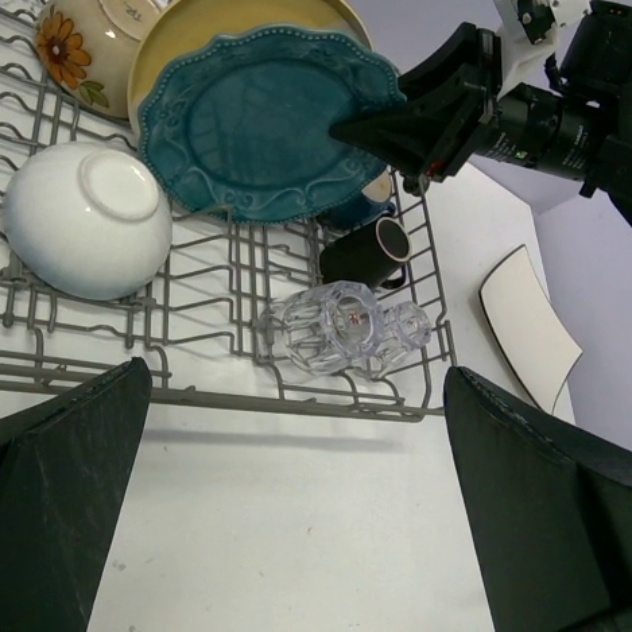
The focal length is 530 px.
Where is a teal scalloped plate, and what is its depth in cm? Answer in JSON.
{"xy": [239, 116], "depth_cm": 39.7}
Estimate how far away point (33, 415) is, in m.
0.101
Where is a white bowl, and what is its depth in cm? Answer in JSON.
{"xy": [85, 208], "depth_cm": 33.9}
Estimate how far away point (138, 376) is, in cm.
14.1
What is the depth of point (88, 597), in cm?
11.3
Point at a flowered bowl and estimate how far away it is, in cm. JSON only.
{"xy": [92, 26], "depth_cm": 40.1}
